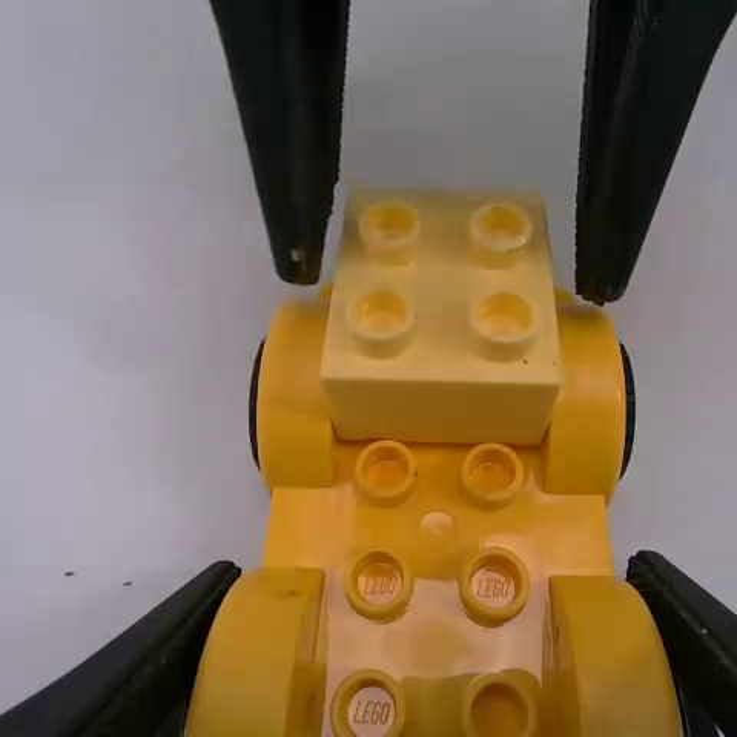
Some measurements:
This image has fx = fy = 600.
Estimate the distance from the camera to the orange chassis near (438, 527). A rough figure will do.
9 centimetres
